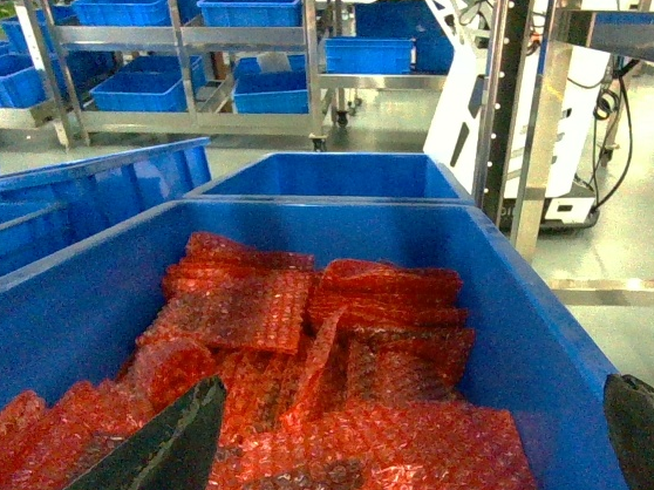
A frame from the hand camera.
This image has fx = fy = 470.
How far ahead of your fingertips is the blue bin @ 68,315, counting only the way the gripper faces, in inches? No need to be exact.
about 8 in
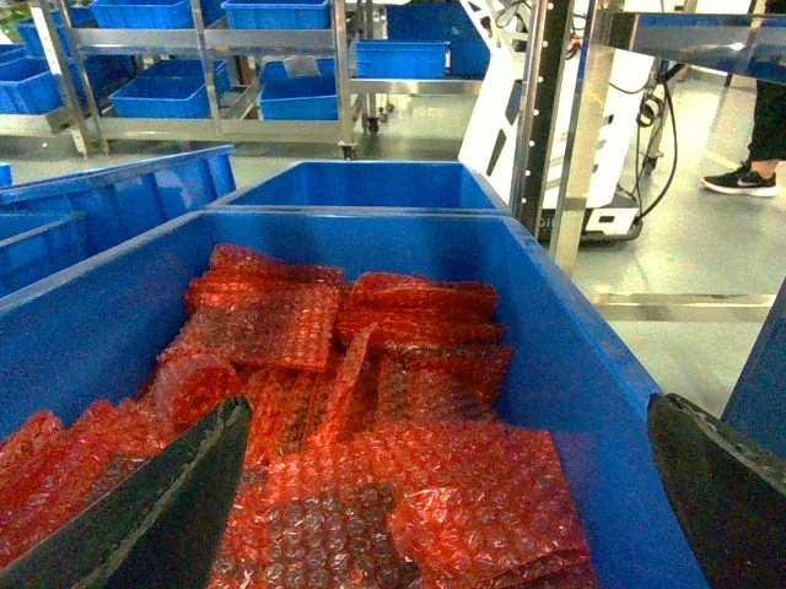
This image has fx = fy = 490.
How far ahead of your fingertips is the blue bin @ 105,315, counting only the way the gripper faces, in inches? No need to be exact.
about 9 in
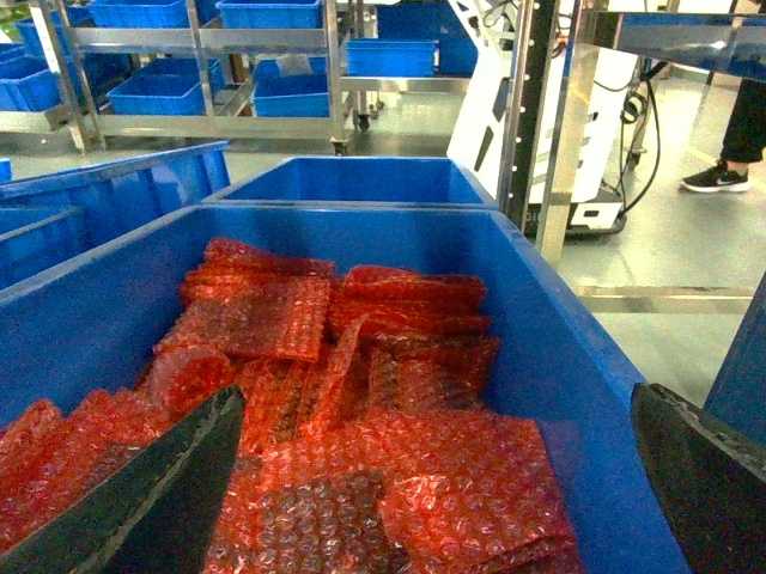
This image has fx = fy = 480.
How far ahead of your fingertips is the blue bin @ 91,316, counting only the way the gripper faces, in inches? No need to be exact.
about 9 in
